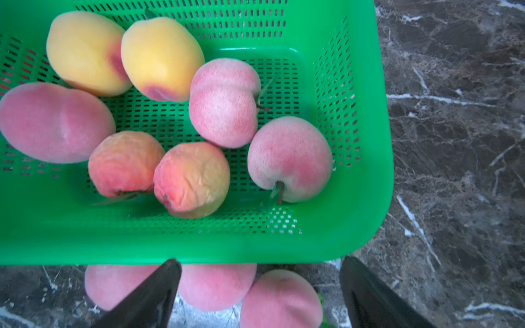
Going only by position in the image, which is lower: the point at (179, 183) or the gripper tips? the gripper tips
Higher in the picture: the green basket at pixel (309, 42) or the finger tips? the green basket at pixel (309, 42)
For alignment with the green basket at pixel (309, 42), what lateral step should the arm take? 2.3 inches right
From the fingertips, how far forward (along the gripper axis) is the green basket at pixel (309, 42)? 8.2 inches
